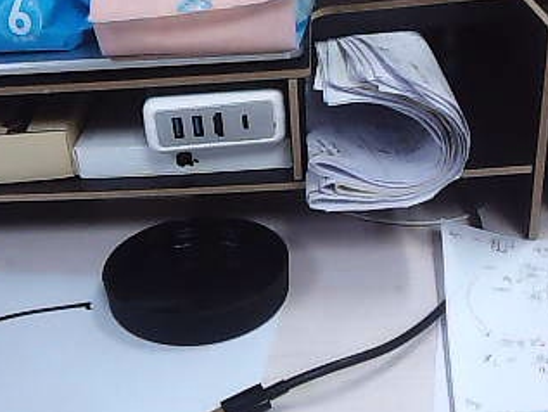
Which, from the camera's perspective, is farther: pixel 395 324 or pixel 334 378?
pixel 395 324

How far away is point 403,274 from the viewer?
16.79 inches

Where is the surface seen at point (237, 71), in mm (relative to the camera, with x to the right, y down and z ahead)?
(-19, -70, 411)

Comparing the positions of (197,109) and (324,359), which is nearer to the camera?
(324,359)

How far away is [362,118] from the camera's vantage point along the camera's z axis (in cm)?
43.6

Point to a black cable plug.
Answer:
(237, 407)

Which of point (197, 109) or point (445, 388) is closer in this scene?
point (445, 388)

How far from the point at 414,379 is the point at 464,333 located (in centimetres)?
4.1

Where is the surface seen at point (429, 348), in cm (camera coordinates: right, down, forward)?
(7.1, 6.6, 37.1)

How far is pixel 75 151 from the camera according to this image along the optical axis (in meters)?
0.45

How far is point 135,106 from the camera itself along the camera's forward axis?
1.543 feet

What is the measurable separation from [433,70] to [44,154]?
0.22 m

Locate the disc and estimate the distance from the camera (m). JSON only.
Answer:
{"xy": [196, 281], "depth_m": 0.413}

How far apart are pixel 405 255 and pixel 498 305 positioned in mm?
63

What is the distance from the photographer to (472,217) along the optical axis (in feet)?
1.55

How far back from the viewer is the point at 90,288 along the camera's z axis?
0.43m

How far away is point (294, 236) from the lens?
18.44 inches

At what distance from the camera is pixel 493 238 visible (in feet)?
1.49

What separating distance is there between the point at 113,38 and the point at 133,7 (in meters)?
0.02
